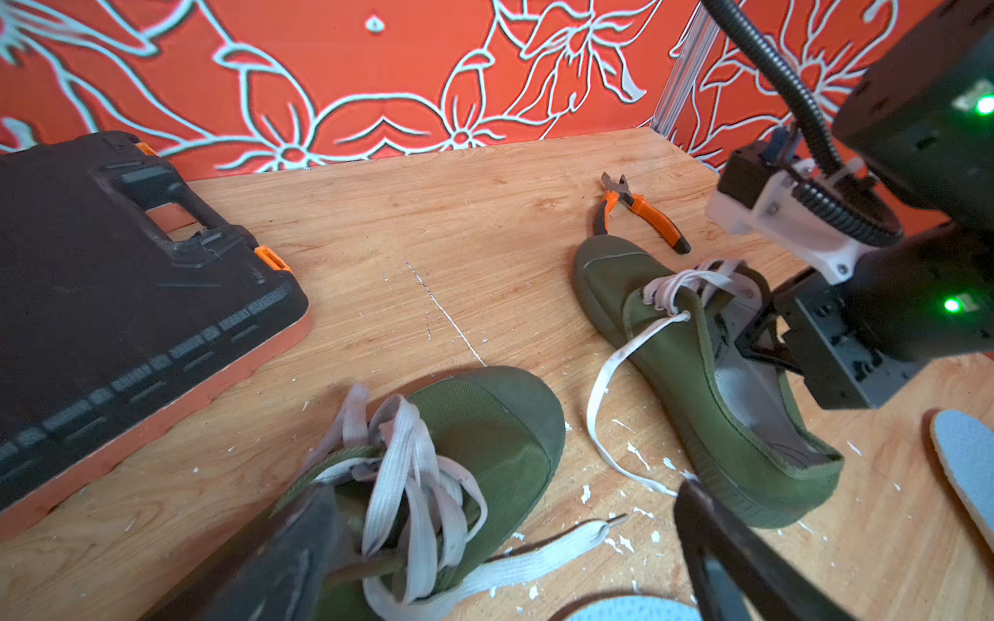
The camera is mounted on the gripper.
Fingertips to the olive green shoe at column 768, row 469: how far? 0.207 m
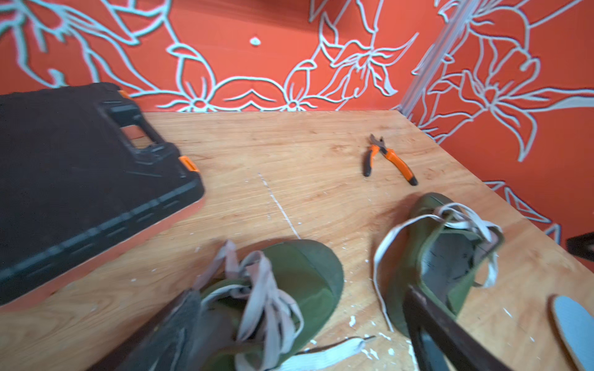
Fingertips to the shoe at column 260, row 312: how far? 0.073 m
